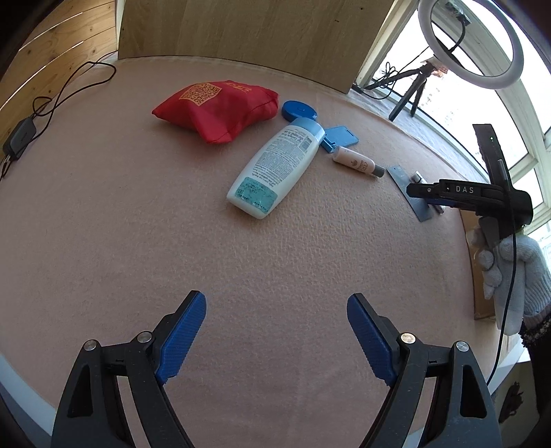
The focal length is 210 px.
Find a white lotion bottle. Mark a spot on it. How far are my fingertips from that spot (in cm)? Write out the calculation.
Where the fingertips would meet: at (276, 290), depth ≈ 13.1 cm
White lotion bottle: at (270, 174), depth ≈ 17.4 cm
Forward = object depth − fingertip depth = 17.4 − 13.1 = 4.3 cm
Right of the fingertips ≈ -0.5 cm
Down from the fingertips ≈ -8.6 cm
Straight-line distance = √(forward² + right² + down²) = √(4.3² + (-0.5)² + (-8.6)²) = 9.6 cm
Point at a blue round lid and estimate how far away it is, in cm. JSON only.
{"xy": [293, 109], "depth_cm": 25.0}
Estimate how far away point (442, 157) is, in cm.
38.9
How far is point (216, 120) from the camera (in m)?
0.18
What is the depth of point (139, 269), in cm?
13.5
